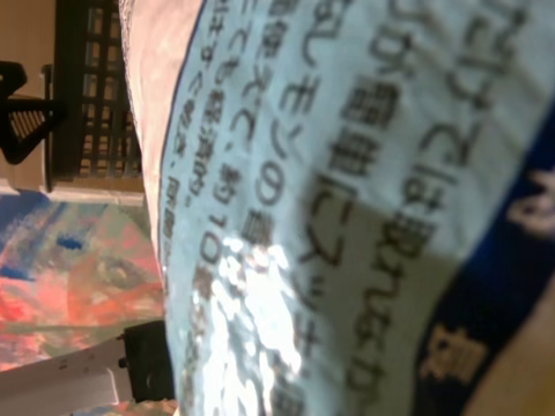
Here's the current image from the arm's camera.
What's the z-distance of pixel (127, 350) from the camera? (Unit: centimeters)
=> about 44.2 cm
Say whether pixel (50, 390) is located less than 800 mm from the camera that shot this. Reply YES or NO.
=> YES
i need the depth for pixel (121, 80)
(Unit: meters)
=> about 0.452 m
